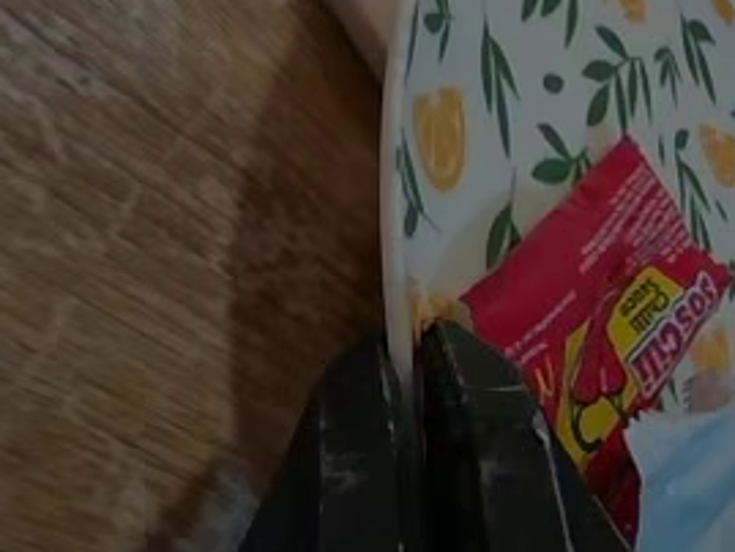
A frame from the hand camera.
1. The red snack packet at [599, 304]: less than 80 mm from camera?
(A) No (B) Yes
A
2. Camera-wise, the spot at pixel [665, 69] or the spot at pixel [326, 452], which is closer?
(A) the spot at pixel [665, 69] (B) the spot at pixel [326, 452]
B
3. Does the spot at pixel [457, 225] lie beyond 100 mm of the camera?
(A) Yes (B) No
A
